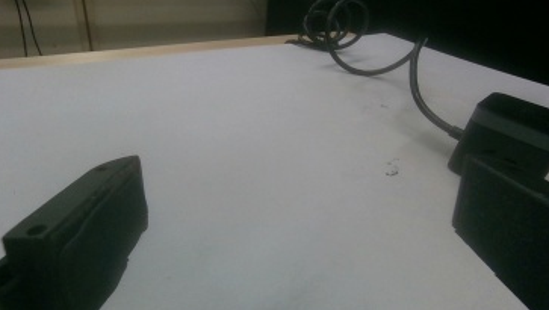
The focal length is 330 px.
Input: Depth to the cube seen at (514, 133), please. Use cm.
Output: 22.9
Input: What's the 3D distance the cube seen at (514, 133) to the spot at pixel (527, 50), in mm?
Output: 665
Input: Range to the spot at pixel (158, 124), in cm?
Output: 26.9
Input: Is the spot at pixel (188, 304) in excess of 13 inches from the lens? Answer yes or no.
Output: no
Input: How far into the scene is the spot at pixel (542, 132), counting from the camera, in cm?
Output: 22.2
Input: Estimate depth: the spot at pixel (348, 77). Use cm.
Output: 42.4
